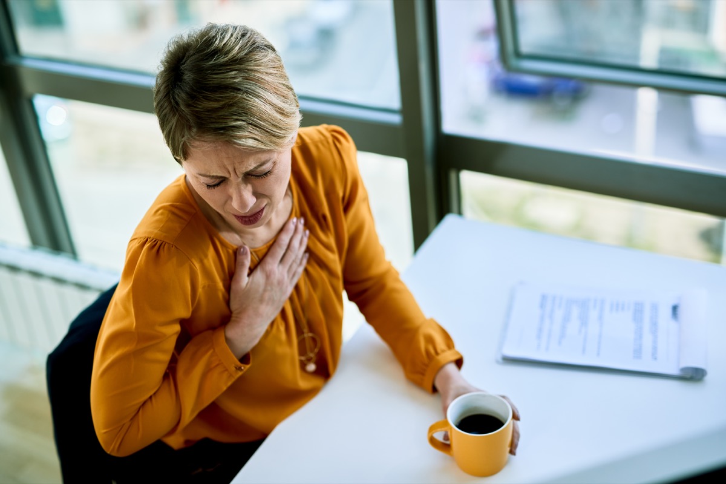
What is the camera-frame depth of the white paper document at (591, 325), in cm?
133.4
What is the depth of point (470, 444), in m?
1.099
